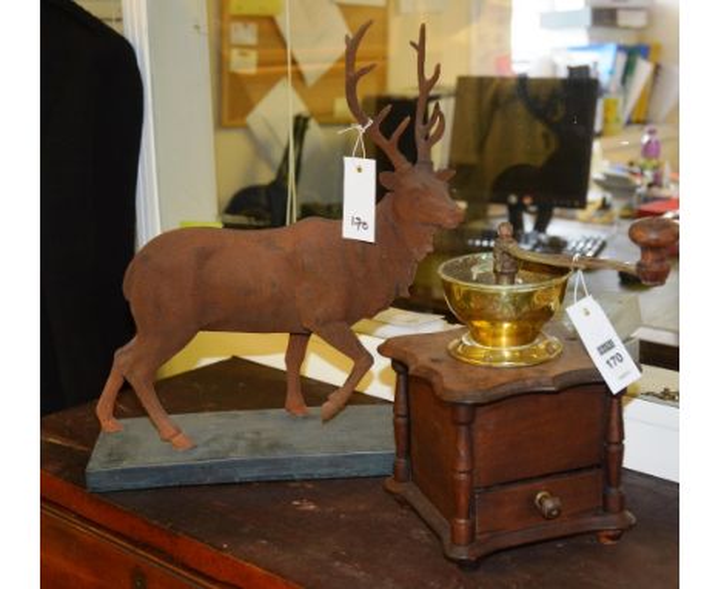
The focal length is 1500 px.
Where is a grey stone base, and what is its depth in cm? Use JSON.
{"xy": [245, 447], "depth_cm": 111.1}
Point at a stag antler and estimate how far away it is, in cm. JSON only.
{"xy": [358, 110], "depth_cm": 105.3}
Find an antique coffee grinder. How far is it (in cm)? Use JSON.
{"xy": [512, 404], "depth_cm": 96.8}
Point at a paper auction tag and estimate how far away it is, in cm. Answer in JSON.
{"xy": [603, 344], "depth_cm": 97.6}
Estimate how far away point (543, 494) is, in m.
0.985
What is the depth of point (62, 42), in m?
1.325
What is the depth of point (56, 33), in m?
1.327
